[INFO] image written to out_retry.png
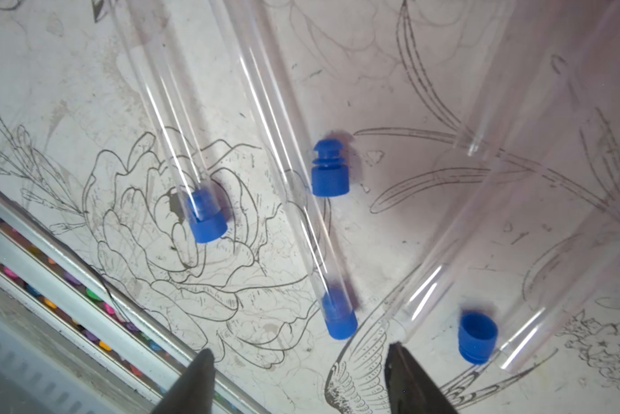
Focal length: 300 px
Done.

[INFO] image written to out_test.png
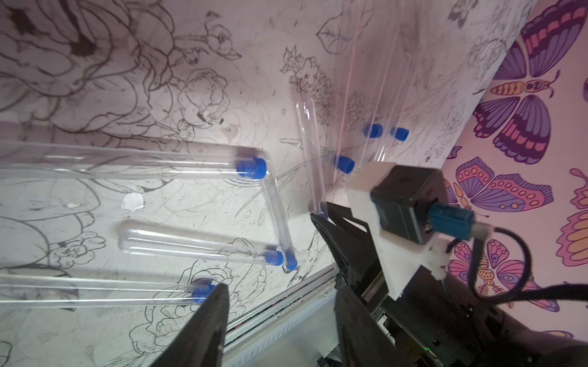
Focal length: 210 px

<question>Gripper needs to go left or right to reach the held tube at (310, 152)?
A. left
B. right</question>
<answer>B.</answer>
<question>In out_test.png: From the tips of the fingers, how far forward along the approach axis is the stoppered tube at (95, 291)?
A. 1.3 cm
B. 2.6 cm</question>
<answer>B.</answer>
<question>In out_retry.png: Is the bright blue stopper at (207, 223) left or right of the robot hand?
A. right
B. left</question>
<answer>B.</answer>
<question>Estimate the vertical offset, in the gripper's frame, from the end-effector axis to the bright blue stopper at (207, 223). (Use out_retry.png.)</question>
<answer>up by 1.7 cm</answer>
